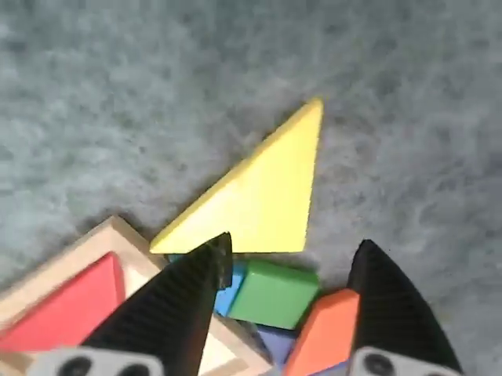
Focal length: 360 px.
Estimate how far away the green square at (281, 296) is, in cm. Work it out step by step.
Real size: about 3.4 cm
Opposite edges: (241, 287), (309, 303)
Size in the image = sqrt((309 - 241)^2 + (303 - 287)^2) = 70 px
Distance = focal length * real size / size in the image = 360 * 3.4 / 70 = 17.5 cm
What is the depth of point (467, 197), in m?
0.145
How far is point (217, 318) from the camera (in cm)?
17.3
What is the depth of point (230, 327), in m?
0.178
